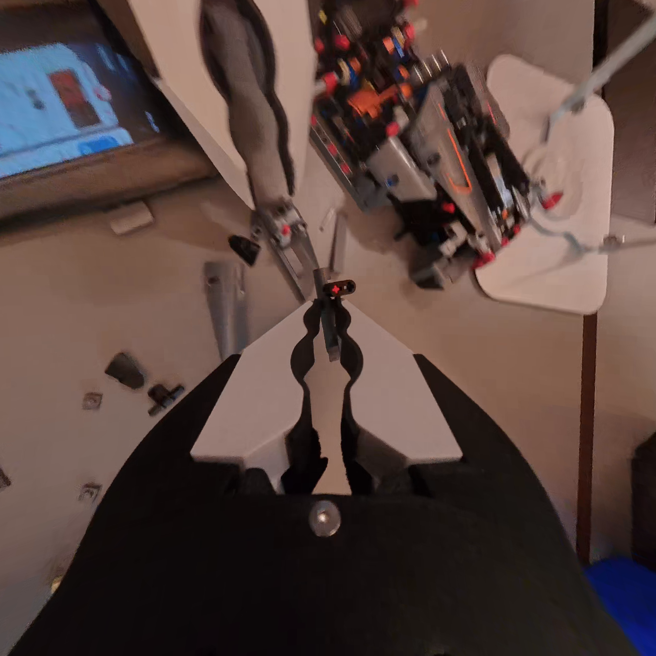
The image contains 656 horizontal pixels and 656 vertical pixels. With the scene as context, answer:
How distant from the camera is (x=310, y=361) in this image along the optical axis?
0.107m

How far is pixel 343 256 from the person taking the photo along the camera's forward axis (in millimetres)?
207

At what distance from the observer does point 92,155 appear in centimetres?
15.6

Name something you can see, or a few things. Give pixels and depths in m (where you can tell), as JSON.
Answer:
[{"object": "white board", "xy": [554, 266], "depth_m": 0.269}, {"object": "sub-assembly", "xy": [294, 245], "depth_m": 0.196}, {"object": "small black connector", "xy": [339, 287], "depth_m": 0.141}, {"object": "thin dark grey bar", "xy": [330, 329]}]

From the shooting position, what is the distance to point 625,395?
0.300 m

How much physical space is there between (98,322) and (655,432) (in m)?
0.543

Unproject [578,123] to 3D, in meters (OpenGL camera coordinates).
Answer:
(0.253, 0.207, -0.279)

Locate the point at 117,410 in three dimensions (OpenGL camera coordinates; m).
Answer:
(-0.131, -0.051, -0.171)

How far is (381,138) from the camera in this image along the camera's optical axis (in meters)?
0.195

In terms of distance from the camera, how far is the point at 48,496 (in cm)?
16.0

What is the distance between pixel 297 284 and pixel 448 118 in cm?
13.9

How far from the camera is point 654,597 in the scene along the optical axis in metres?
0.237

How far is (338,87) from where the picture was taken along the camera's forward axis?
7.88 inches

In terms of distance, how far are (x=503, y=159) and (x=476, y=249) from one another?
5.9 cm

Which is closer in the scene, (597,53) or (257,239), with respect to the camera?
(257,239)

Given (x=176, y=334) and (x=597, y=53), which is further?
(x=597, y=53)

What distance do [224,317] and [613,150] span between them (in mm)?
438

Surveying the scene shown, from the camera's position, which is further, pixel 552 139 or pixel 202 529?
pixel 552 139
